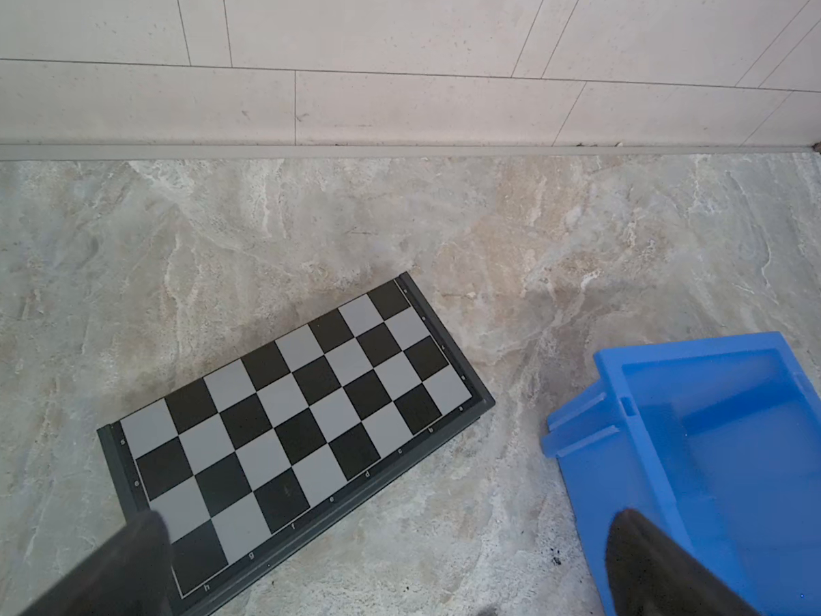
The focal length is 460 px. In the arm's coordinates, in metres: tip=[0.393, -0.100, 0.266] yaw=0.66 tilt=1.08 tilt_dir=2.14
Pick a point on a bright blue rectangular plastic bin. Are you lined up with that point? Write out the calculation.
Bright blue rectangular plastic bin: at (702, 437)
Spot straight below the gripper: (323, 581)
Error right in the image ≈ 0.302 m
Error up in the image ≈ 0.089 m
Image right, in the arm's axes = (cos(yaw), sin(yaw)) = (cos(0.66), sin(0.66)) = (0.790, 0.613)
Image up, in the arm's axes = (-sin(yaw), cos(yaw)) = (-0.613, 0.790)
Move = error right × image right + error up × image up = 0.302 × (0.790, 0.613) + 0.089 × (-0.613, 0.790) = (0.184, 0.255) m
Target = tip + move = (0.393, -0.100) + (0.184, 0.255) = (0.577, 0.155) m
Length of the move = √(0.184² + 0.255²) = 0.314 m
Lined up (within 0.02 m)? 0.314 ≥ 0.02, so no
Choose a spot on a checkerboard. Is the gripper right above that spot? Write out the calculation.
Checkerboard: at (265, 448)
Spot straight below the gripper: (323, 581)
Error right in the image ≈ -0.045 m
Error up in the image ≈ 0.068 m
Image right, in the arm's axes = (cos(yaw), sin(yaw)) = (cos(0.66), sin(0.66)) = (0.790, 0.613)
Image up, in the arm's axes = (-sin(yaw), cos(yaw)) = (-0.613, 0.790)
Move = error right × image right + error up × image up = -0.045 × (0.790, 0.613) + 0.068 × (-0.613, 0.790) = (-0.077, 0.026) m
Target = tip + move = (0.393, -0.100) + (-0.077, 0.026) = (0.316, -0.074) m
Length of the move = √((-0.077)² + 0.026²) = 0.081 m
Lined up (within 0.02 m)? 0.081 ≥ 0.02, so no
